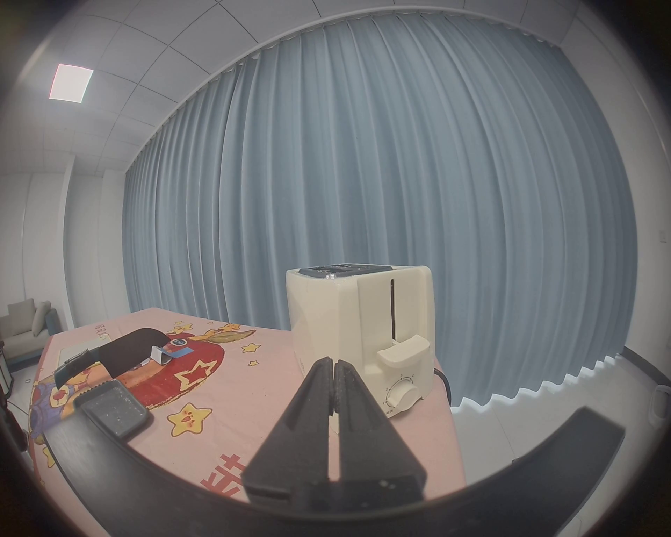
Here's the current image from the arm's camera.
The distance from the camera to the spot at pixel [194, 283] is one hundred twenty-five centimetres.
A string stretched from the spot at pixel [216, 329] to the spot at pixel [452, 163] would measure one hundred thirteen centimetres.
Of the spot at pixel [452, 163] and the spot at pixel [255, 130], the more distant from the viewpoint is the spot at pixel [255, 130].
